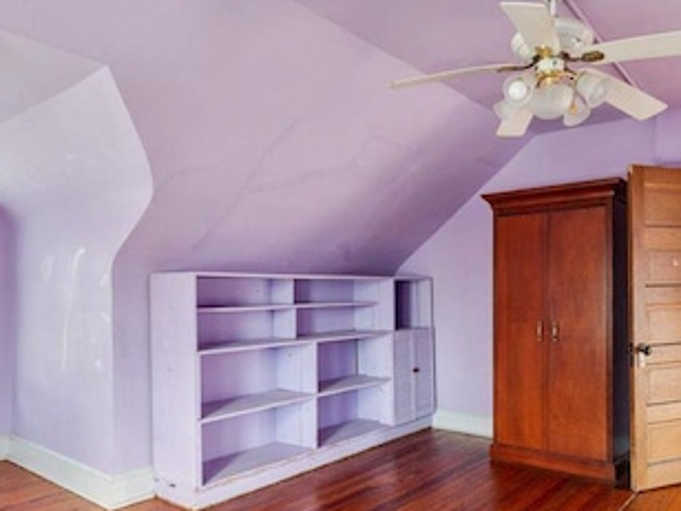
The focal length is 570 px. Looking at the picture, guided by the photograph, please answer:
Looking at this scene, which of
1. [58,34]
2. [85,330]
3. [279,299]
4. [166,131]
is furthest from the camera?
[279,299]

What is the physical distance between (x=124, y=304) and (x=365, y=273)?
2.24 m

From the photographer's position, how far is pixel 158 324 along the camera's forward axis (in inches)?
141

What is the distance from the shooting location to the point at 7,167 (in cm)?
380

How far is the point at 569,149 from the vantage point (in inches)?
171

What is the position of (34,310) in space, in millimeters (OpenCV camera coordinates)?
(-2165, 420, 4209)

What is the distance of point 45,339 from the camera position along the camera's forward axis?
4.07m

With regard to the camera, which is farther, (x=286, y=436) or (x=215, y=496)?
(x=286, y=436)

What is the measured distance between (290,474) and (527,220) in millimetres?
2399

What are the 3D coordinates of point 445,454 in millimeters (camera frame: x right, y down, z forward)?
(814, 1527, 4141)

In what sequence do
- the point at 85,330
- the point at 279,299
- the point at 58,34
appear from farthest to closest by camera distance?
the point at 279,299
the point at 85,330
the point at 58,34

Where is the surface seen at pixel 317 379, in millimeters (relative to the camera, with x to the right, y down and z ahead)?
(-156, 944, 4200)

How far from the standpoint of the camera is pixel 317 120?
10.9 feet

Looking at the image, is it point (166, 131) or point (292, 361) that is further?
point (292, 361)

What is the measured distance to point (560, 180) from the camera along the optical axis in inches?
172

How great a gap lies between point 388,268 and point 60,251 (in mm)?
2668

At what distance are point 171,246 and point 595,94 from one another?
2483mm

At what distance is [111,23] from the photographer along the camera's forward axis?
2385 millimetres

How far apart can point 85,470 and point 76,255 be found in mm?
1346

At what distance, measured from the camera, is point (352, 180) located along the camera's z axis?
392 centimetres

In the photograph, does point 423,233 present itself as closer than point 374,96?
No

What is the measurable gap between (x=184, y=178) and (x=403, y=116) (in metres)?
1.42

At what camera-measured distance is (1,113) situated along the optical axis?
128 inches
